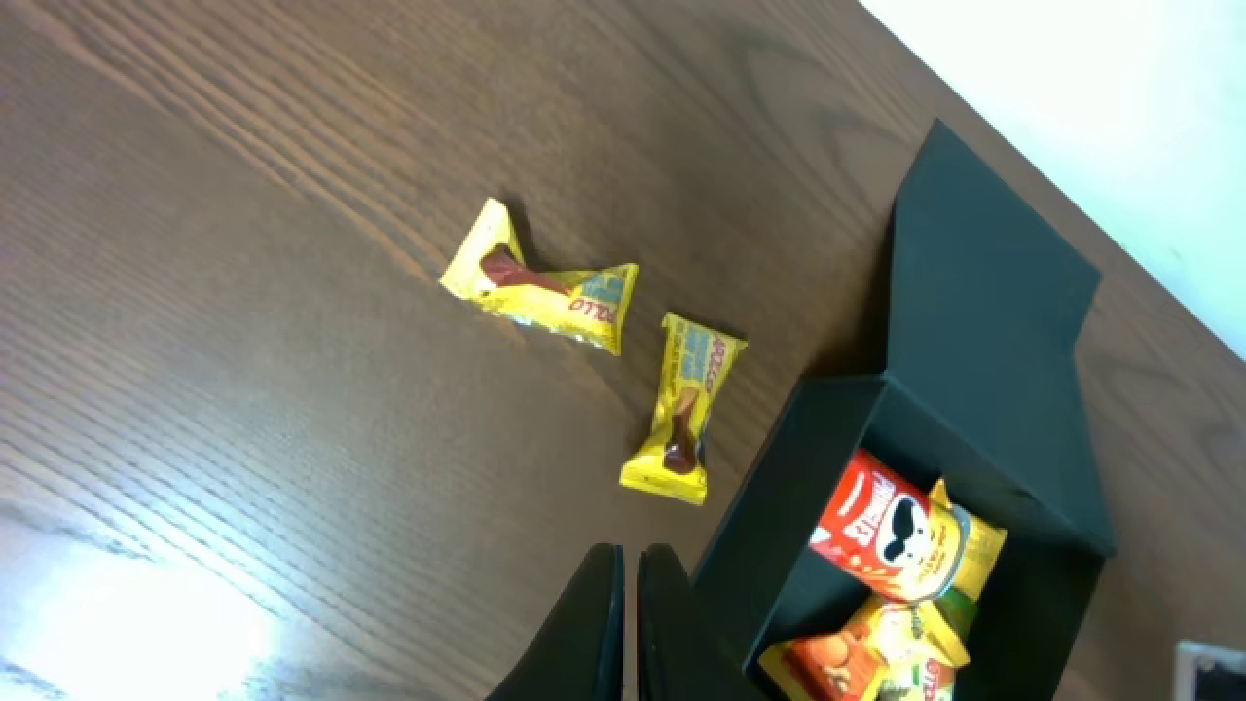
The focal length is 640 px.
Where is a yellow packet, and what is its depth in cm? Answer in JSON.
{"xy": [573, 302], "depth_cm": 33.7}
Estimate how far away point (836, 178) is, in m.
0.441
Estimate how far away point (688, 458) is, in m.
0.353
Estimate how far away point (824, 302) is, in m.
0.430
